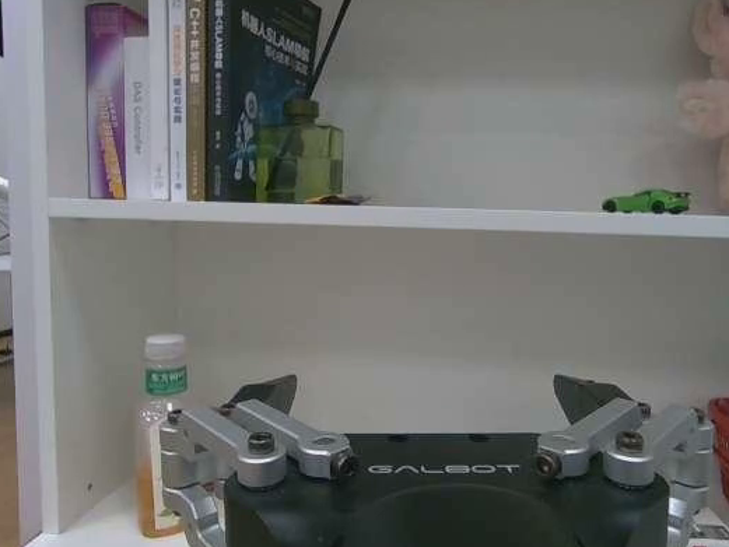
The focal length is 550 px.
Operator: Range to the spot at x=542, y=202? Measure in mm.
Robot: 695
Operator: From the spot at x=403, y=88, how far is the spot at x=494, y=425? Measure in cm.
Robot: 46.4
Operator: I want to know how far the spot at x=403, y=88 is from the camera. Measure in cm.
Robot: 71.0
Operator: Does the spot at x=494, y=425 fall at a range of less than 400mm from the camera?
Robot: no
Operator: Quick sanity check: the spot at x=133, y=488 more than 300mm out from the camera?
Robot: yes
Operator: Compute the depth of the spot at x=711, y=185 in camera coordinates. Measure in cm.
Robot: 65.6
